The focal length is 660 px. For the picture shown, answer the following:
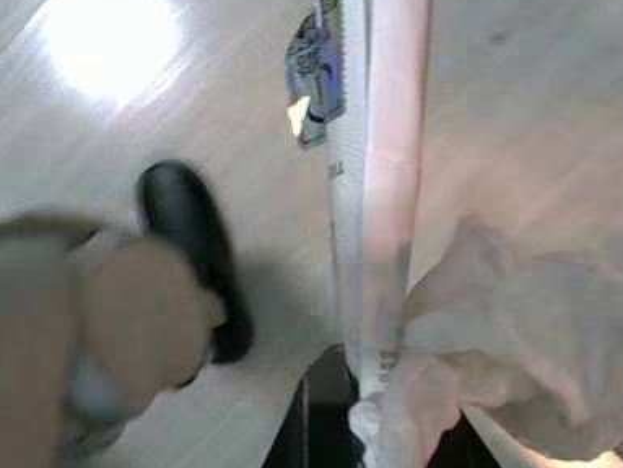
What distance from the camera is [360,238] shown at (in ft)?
0.246

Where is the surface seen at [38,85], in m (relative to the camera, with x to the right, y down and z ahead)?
(-0.245, -0.133, 0.602)

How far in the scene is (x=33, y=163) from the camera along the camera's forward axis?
2.000 feet

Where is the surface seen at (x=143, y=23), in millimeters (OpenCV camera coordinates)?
(-150, -187, 603)

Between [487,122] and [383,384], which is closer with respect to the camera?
[383,384]

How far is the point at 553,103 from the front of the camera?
62.9 centimetres

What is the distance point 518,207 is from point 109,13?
0.419 meters

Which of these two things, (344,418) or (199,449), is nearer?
(344,418)

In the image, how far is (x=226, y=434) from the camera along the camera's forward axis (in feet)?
2.143

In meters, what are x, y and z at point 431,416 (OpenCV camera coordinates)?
(0.013, 0.019, 0.068)

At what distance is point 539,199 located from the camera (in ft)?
2.097

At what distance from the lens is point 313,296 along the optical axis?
2.084ft

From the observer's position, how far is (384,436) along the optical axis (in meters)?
0.067

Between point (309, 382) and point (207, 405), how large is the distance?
0.602 meters

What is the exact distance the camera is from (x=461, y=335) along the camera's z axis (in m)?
0.073

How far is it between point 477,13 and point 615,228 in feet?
0.806

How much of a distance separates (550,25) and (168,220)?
39.1 centimetres

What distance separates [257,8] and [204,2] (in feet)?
0.158

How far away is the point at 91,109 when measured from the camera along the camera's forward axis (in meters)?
0.603

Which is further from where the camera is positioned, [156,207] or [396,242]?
[156,207]

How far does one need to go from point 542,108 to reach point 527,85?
26 mm
